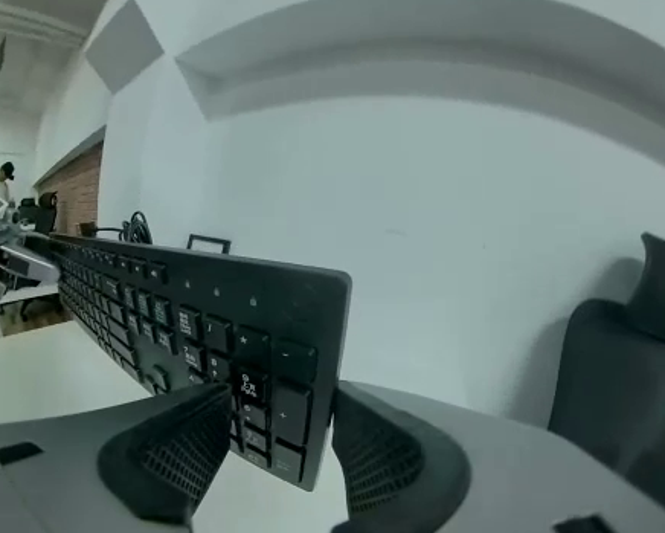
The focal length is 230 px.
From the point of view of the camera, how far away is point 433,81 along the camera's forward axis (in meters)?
0.397

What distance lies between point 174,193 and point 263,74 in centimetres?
42.2

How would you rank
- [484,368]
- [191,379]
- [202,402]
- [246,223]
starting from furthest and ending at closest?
1. [246,223]
2. [484,368]
3. [191,379]
4. [202,402]

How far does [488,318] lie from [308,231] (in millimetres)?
415

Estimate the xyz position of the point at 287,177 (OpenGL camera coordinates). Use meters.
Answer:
(-0.103, 0.212, -0.522)

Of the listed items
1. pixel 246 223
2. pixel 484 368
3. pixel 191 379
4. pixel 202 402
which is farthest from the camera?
pixel 246 223

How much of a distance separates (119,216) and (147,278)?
0.694 metres

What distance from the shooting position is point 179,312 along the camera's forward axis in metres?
0.087

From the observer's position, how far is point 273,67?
0.495 metres

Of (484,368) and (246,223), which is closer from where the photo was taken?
(484,368)

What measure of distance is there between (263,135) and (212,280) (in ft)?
1.899

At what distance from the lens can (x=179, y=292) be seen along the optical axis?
0.283 feet

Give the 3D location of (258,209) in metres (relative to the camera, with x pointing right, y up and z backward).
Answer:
(-0.185, 0.146, -0.555)

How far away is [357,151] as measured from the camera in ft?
1.527

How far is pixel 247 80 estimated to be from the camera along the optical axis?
20.55 inches

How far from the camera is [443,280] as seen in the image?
44.2 centimetres

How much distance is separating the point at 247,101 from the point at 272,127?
13.2cm

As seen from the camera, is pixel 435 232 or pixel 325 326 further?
pixel 435 232

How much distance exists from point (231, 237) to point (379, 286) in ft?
1.338

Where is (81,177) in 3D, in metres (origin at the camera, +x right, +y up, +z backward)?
(-1.780, 0.673, -1.007)

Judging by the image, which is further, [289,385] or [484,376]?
[484,376]

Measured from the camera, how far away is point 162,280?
87mm

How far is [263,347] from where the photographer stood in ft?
0.264
